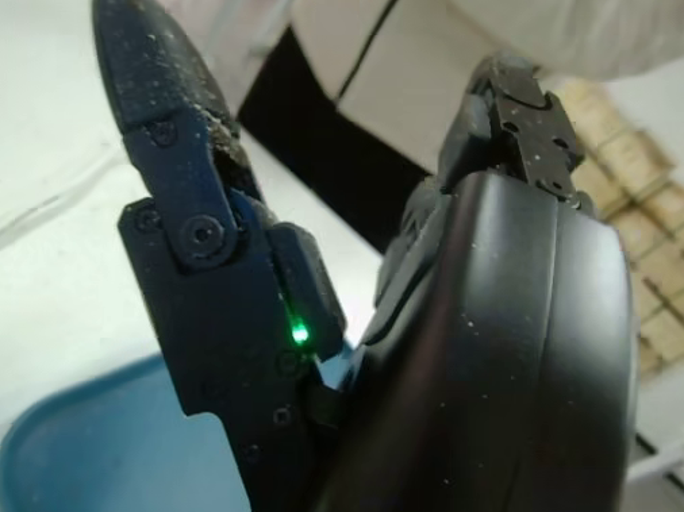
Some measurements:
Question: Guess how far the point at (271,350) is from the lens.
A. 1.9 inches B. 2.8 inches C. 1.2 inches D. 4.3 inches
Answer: B

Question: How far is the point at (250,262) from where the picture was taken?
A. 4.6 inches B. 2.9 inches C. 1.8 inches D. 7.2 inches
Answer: B

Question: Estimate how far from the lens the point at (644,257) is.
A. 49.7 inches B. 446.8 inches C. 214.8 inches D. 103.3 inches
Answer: D

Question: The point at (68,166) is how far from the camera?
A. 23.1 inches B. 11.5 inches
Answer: B

